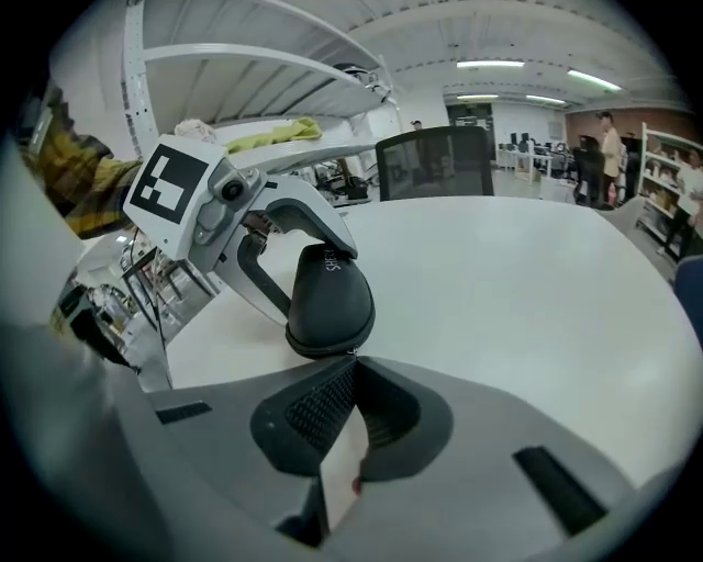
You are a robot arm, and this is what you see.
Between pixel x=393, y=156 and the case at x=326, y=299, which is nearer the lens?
I'd say the case at x=326, y=299.
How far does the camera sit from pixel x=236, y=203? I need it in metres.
Pixel x=236, y=203 sits about 0.110 m away.
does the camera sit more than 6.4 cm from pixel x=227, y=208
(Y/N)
Y
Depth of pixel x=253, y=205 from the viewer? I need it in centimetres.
That's 12.4 cm.
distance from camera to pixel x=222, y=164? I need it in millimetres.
It's about 90 mm away.
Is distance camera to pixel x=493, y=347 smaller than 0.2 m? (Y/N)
Y
